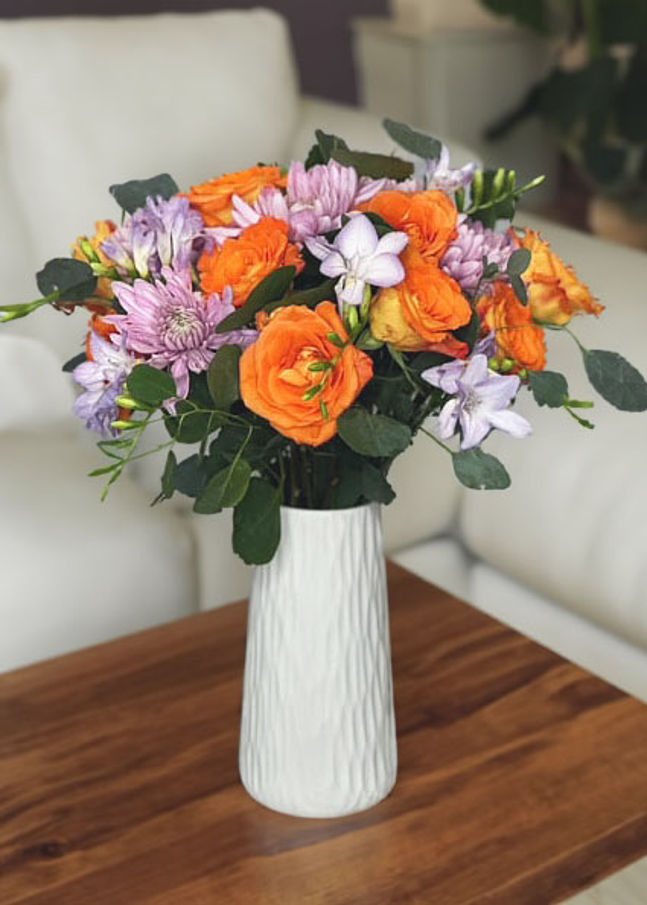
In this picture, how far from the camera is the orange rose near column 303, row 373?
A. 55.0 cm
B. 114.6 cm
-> B.
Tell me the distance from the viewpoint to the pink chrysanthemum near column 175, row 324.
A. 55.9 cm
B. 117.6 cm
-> B.
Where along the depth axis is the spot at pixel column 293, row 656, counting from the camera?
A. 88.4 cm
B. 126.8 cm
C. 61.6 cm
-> B.
